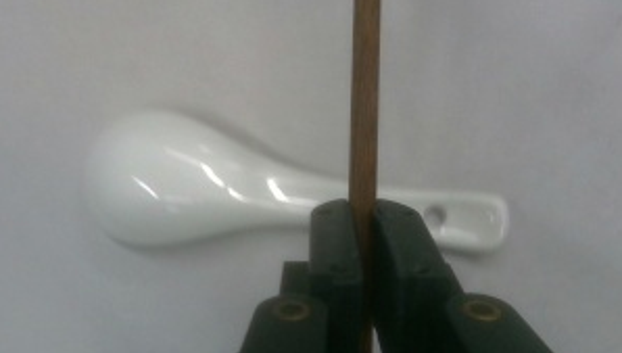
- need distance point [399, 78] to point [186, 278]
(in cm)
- They're about 9.5 cm apart.
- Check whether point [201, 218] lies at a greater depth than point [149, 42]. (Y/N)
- N
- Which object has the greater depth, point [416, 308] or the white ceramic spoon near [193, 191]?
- The white ceramic spoon near [193, 191] is more distant.
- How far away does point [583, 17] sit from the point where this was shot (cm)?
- Roughly 14.6 cm.
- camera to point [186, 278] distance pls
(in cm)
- 14.7 cm.
